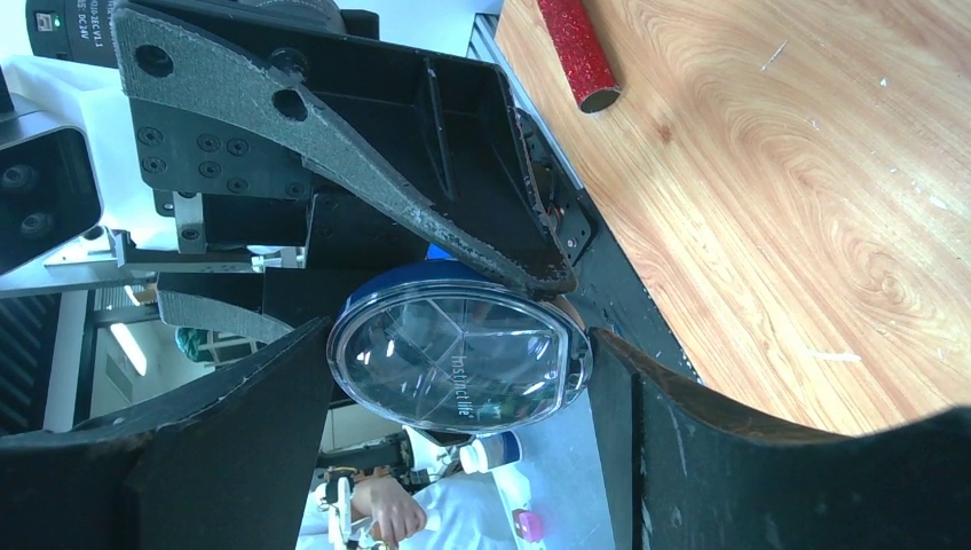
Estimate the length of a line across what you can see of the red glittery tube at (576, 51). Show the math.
Actual span ≈ 3.7 cm
Edges: (560, 59), (598, 42)
Apparent span = √((598 − 560)² + (59 − 42)²) = 42 px
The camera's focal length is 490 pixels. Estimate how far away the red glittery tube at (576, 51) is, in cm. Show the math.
Distance from the camera = focal length × actual span / apparent span = 490 × 3.7 / 42 = 43.2 cm
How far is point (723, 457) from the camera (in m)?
0.062
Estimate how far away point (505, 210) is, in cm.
12.9
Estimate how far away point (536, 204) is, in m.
0.132
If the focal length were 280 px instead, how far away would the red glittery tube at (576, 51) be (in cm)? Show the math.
Distance from the camera = focal length × actual span / apparent span = 280 × 3.7 / 42 = 24.7 cm
